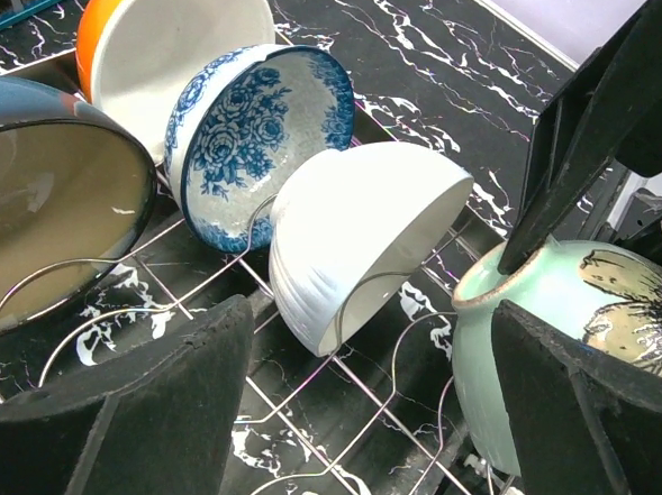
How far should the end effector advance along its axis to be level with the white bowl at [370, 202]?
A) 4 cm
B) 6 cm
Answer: B)
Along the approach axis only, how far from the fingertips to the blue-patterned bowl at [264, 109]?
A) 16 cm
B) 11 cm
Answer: A)
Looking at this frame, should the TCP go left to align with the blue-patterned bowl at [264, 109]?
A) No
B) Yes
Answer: B)
